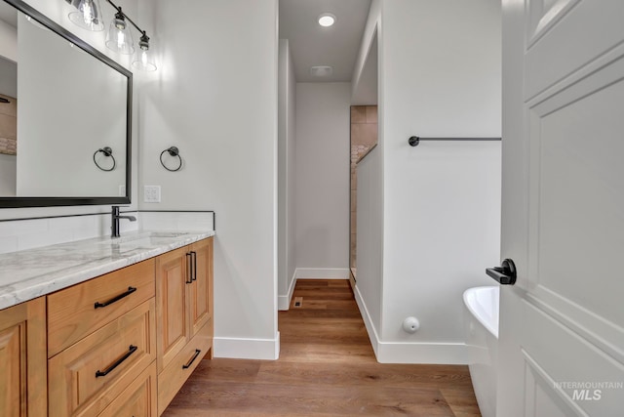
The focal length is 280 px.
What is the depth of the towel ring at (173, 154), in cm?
188.2
